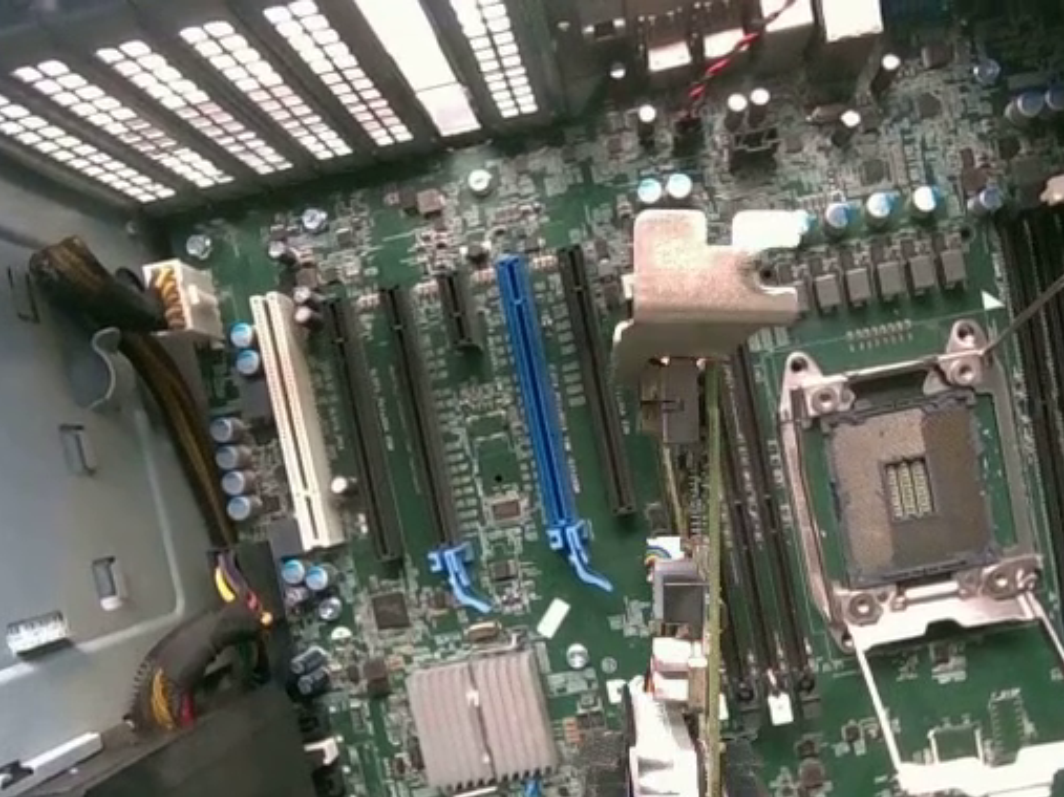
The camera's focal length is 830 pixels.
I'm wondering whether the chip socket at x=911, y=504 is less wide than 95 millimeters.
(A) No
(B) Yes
B
